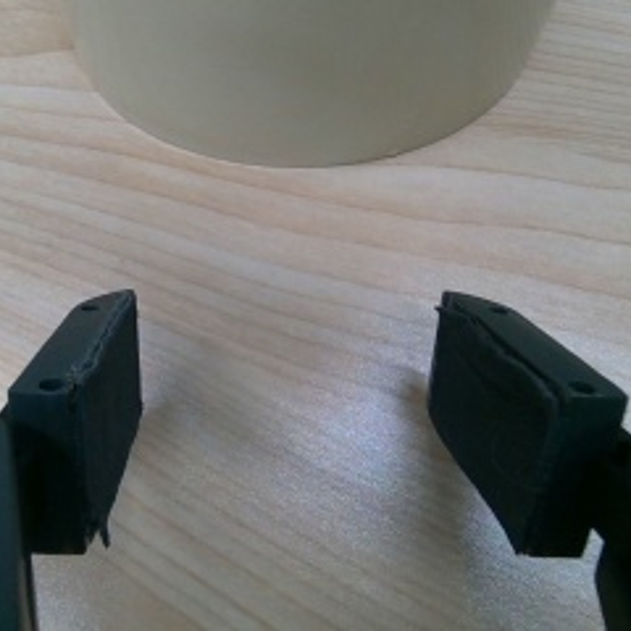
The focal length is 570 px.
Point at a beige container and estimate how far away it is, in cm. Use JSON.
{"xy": [269, 82], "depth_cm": 12.4}
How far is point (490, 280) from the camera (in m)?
0.12
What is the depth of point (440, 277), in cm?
12.1
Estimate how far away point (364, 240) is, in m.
0.13
